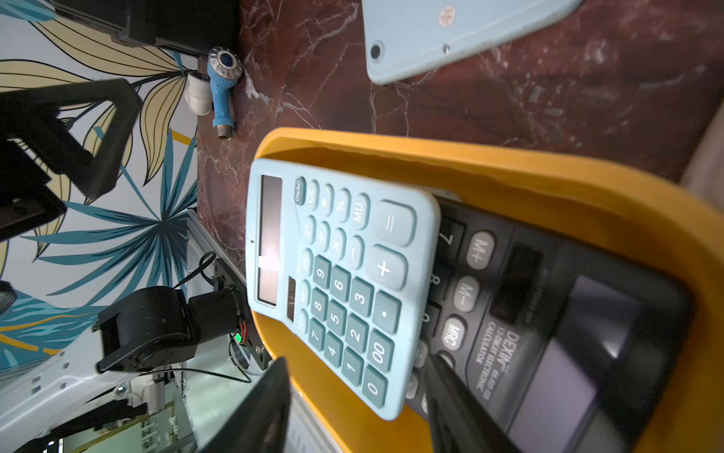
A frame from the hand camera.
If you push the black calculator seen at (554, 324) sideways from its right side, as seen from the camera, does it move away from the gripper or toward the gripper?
toward the gripper

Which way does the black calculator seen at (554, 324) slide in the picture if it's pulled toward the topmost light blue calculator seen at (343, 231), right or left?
left

